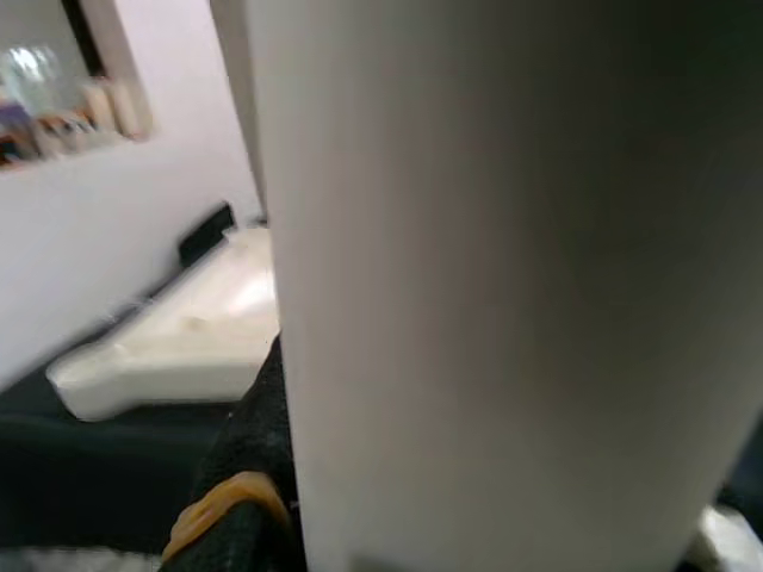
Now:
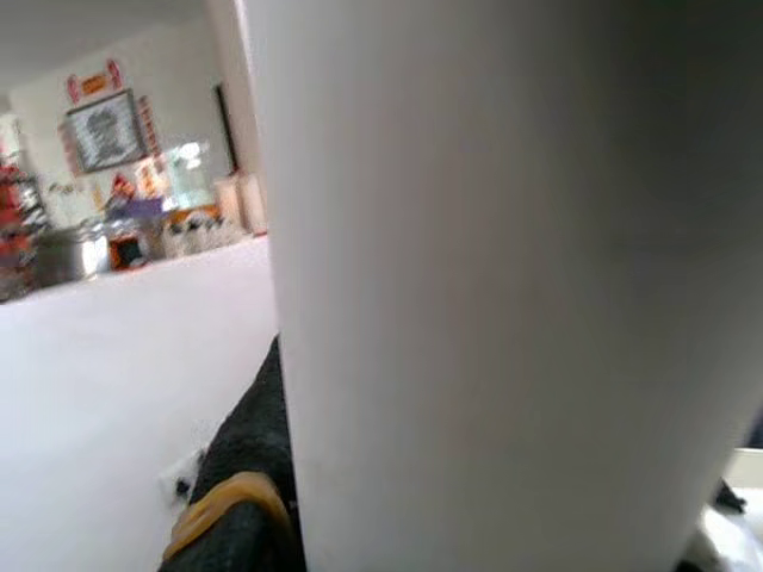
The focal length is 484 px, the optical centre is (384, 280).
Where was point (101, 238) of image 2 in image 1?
out of view
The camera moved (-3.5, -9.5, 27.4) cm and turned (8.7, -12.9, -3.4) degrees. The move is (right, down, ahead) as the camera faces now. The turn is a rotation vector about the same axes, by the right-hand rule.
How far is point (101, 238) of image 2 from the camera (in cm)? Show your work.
In image 1: out of view, so can't triangulate
Depth ≈ 101.8 cm
